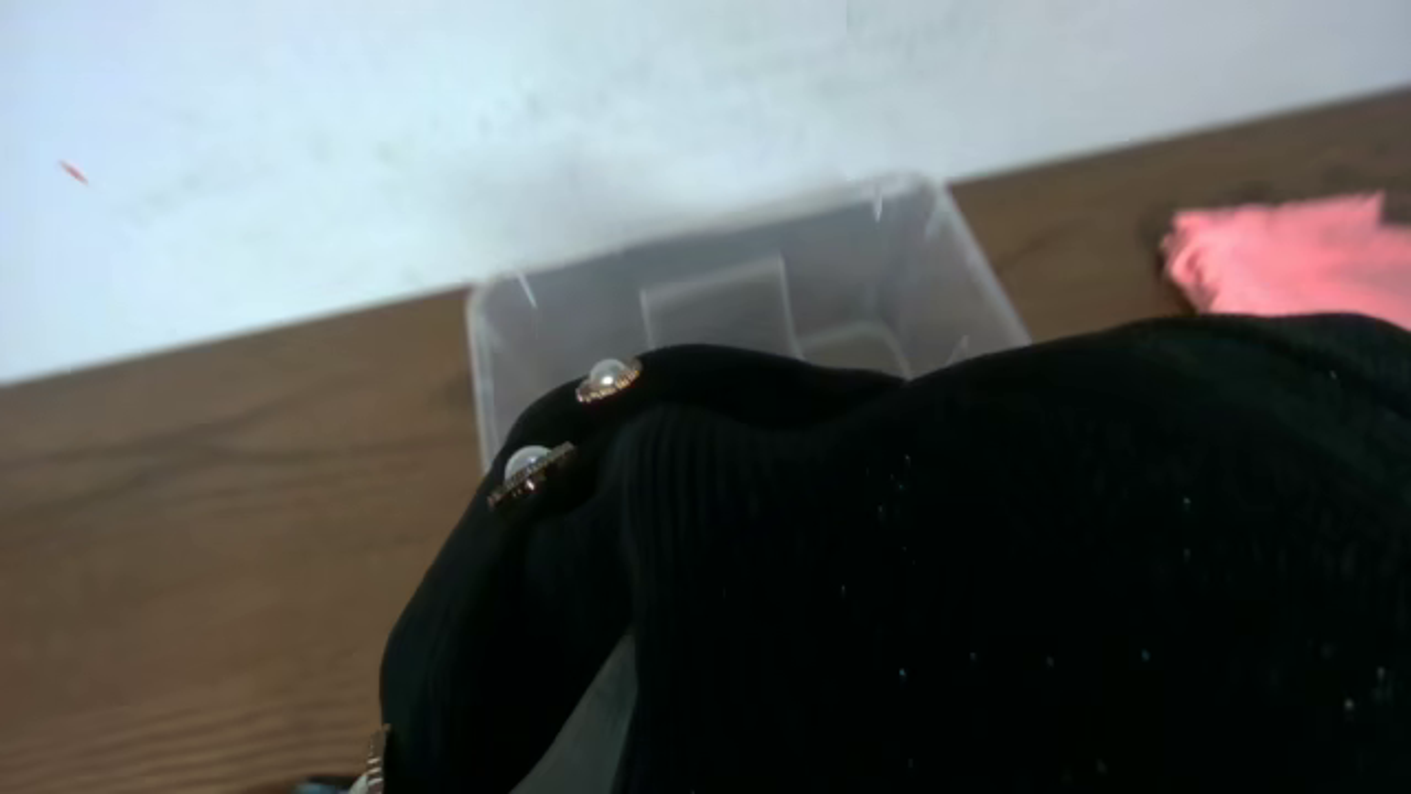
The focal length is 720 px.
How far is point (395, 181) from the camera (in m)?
0.47
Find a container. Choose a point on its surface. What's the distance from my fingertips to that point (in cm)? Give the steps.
Where the fingertips would meet: at (703, 651), depth ~ 9.5 cm
Container: at (841, 279), depth ~ 47.5 cm
Forward = object depth - fingertip depth = 47.5 - 9.5 = 38.0 cm
Right of the fingertips ~ 8.7 cm
Down from the fingertips ~ -11.3 cm
Distance = sqrt(forward**2 + right**2 + down**2) = sqrt(38.0**2 + 8.7**2 + (-11.3)**2) = 40.6 cm
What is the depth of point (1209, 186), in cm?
55.9
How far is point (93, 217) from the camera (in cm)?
45.1
